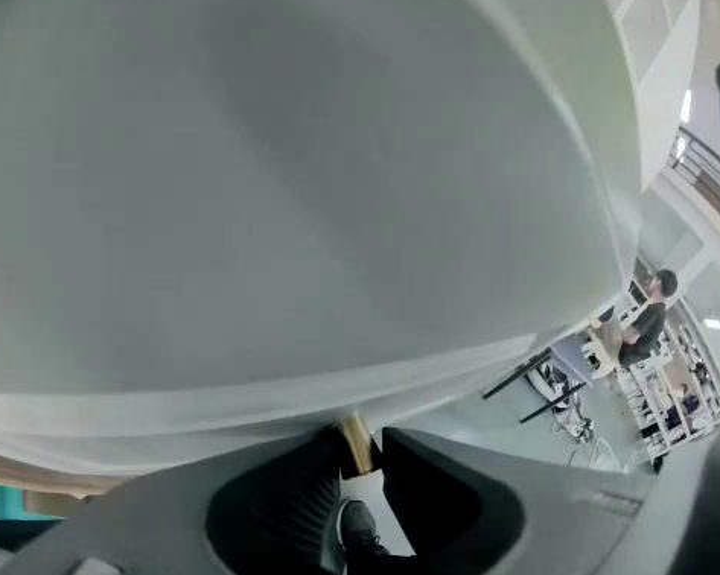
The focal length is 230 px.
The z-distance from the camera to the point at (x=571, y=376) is 738 millimeters.
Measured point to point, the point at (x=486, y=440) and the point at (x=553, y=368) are 836 millimeters apart.
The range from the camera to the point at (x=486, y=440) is 793 millimeters.
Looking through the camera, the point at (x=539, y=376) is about 1124 millimeters away.
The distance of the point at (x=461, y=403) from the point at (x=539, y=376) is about 687 millimeters.
